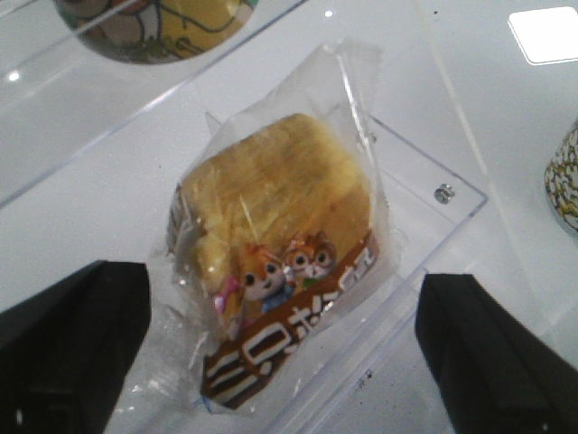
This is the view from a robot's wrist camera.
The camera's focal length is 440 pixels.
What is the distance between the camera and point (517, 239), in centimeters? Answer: 30.5 centimeters.
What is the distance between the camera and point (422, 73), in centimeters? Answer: 39.0 centimeters.
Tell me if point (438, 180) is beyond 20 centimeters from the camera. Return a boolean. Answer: True
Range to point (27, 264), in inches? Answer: 12.6 inches.
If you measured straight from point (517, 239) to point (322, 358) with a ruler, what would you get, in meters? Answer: 0.155 meters.
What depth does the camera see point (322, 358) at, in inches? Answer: 10.8 inches.
